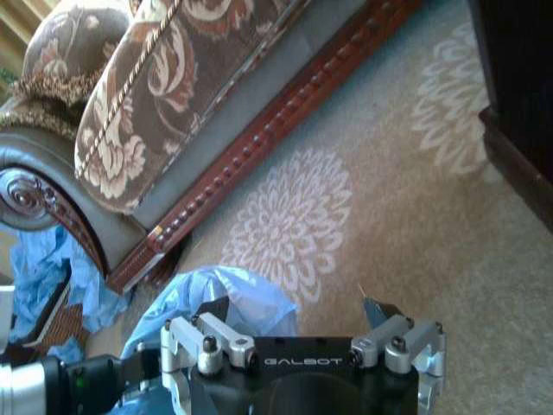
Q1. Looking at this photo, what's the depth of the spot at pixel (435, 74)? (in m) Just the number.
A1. 0.629

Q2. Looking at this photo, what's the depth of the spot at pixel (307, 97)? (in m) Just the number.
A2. 0.729

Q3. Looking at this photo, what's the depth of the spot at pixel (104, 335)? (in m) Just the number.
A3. 1.239

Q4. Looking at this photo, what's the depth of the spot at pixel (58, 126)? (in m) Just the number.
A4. 0.790

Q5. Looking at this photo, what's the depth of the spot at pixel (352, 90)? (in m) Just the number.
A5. 0.817

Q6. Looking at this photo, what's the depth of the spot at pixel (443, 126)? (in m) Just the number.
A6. 0.550

